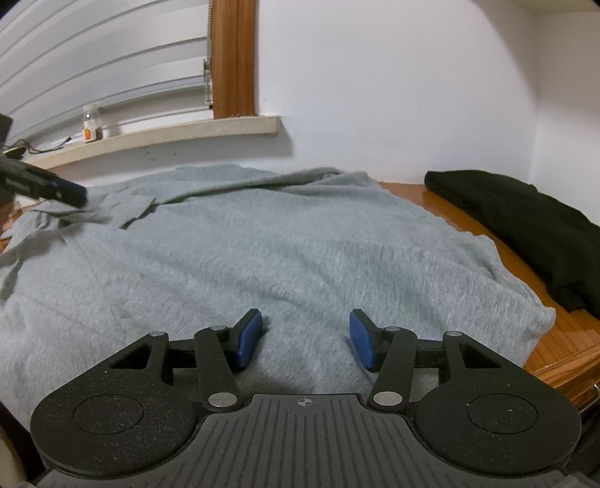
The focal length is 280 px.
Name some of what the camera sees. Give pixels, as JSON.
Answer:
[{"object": "grey garment", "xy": [262, 240]}]

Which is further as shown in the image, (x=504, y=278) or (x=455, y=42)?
(x=455, y=42)

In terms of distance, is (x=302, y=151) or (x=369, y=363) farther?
(x=302, y=151)

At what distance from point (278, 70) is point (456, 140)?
0.329 metres

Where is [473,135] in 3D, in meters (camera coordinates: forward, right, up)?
(0.414, 0.307, 0.220)

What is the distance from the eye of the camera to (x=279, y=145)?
441 mm

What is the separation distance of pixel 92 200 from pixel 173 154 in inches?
6.54

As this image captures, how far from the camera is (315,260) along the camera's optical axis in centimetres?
18.1

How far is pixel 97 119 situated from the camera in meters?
0.429

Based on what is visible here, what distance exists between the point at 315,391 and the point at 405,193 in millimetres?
378

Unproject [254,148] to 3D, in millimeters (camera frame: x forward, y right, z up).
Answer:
(443, -85, 180)

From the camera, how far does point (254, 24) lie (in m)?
0.338

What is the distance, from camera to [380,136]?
43.1 centimetres

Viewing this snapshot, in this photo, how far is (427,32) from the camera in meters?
0.335

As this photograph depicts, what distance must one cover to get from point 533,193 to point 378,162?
0.963 feet

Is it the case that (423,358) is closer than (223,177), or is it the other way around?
(423,358)

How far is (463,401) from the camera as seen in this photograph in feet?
0.172

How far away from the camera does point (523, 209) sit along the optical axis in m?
0.301
